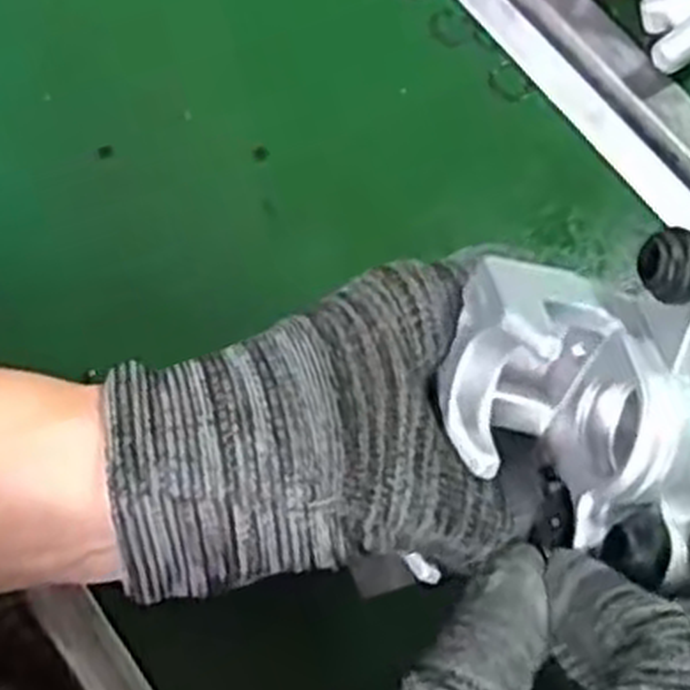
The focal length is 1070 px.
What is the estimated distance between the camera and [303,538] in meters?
0.241

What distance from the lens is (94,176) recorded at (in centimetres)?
41.5

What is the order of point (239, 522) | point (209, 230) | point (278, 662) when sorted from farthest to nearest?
point (278, 662) → point (209, 230) → point (239, 522)

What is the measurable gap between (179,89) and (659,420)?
26.0 cm

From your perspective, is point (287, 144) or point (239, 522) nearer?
point (239, 522)

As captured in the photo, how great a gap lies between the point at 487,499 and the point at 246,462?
0.181 feet

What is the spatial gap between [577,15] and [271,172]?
0.478 ft

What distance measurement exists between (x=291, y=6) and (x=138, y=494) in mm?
273

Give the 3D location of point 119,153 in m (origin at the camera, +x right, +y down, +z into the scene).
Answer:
(-0.088, -0.075, 0.417)

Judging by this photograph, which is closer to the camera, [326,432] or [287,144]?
[326,432]

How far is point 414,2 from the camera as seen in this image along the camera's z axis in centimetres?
44.4

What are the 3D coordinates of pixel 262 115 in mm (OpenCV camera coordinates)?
(-33, -92, 425)

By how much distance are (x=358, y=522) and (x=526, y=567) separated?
38 mm

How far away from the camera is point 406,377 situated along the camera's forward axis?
25.3 cm

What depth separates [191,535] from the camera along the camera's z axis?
24.1cm

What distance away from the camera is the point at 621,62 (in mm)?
426

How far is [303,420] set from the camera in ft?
0.797

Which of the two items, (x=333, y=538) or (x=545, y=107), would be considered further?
(x=545, y=107)

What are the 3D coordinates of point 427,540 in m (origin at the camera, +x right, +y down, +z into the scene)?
(0.019, 0.043, 0.245)

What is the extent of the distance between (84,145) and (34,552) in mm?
203

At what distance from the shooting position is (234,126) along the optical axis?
42.3 cm

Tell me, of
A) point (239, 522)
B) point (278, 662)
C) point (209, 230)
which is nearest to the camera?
point (239, 522)

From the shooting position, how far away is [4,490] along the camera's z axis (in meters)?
0.246
